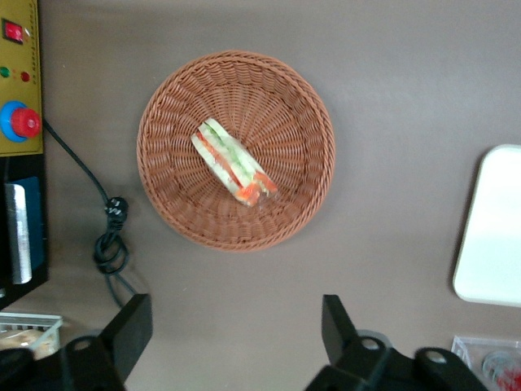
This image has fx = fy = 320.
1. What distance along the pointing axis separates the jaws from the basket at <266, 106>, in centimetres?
36 cm
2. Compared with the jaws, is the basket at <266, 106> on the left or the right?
right
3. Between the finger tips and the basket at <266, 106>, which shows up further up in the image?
the basket at <266, 106>
